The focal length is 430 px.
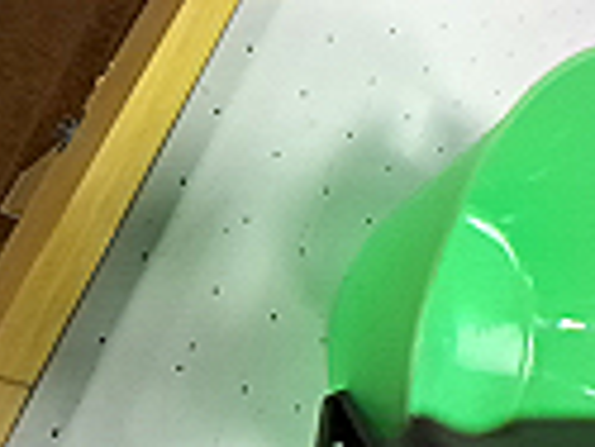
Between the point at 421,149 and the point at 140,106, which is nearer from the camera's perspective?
the point at 140,106

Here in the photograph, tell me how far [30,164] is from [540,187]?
0.845 meters

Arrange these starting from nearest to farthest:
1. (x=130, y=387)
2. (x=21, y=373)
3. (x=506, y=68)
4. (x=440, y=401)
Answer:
1. (x=21, y=373)
2. (x=130, y=387)
3. (x=440, y=401)
4. (x=506, y=68)

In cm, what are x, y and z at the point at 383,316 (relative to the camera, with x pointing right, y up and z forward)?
(2.0, -2.2, 10.2)

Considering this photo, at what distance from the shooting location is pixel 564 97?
12.9 cm

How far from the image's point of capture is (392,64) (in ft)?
0.603

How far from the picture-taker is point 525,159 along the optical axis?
0.161 m

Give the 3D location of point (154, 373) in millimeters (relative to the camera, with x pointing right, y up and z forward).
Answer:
(-43, -45, 129)

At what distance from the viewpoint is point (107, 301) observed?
4.76 inches

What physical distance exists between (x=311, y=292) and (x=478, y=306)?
2.99 inches

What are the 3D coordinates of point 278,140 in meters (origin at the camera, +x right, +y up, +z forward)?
(-0.007, 0.029, 0.153)

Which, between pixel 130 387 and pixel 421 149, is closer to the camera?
pixel 130 387

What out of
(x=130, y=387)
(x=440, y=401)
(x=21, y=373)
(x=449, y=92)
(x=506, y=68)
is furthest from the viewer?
(x=506, y=68)

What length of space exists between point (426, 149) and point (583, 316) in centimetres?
9.5

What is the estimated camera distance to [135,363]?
12.6 centimetres

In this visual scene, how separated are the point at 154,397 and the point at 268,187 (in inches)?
3.00

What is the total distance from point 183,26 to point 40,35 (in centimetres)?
85.7

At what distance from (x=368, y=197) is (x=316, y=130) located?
3.6cm

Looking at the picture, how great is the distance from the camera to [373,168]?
0.178m

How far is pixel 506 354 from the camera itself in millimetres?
188

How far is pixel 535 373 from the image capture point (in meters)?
0.189

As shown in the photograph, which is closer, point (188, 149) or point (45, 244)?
point (45, 244)

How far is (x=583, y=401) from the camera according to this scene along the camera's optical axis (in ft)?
0.580
